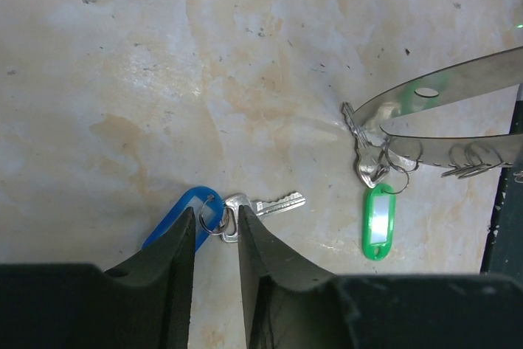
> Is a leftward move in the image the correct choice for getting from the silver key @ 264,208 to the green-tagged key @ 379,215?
no
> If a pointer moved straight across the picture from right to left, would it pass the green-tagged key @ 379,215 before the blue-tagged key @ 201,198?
yes
